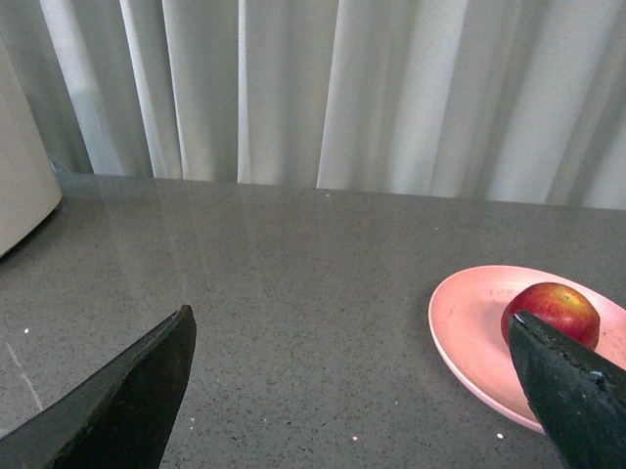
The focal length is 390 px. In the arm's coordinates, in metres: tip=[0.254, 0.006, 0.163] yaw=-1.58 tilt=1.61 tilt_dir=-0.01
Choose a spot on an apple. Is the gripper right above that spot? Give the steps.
Apple: pixel (553, 308)
Spot straight below the gripper: below the image
Error right in the image ≈ 0.219 m
Error up in the image ≈ 0.209 m
Image right, in the arm's axes = (cos(yaw), sin(yaw)) = (cos(-1.58), sin(-1.58)) = (-0.009, -1.000)
Image up, in the arm's axes = (-sin(yaw), cos(yaw)) = (1.000, -0.009)
Move = error right * image right + error up * image up = 0.219 * (-0.009, -1.000) + 0.209 * (1.000, -0.009) = (0.207, -0.221) m
Goal = tip + move = (0.254, 0.006) + (0.207, -0.221) = (0.461, -0.215) m
Distance to move = sqrt(0.207^2 + (-0.221)^2) = 0.303 m
Lined up (within 0.02 m)? 0.303 >= 0.02, so no
